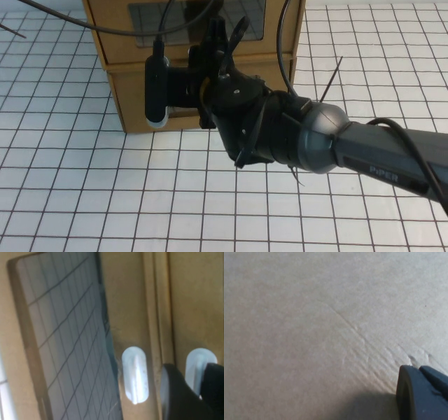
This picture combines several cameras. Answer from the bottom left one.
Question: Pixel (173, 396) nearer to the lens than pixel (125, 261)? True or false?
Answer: true

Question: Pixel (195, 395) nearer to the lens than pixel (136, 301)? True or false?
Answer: true

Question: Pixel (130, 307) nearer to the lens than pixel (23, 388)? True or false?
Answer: true

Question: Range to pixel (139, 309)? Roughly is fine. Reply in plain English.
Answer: I'd say 13 centimetres.

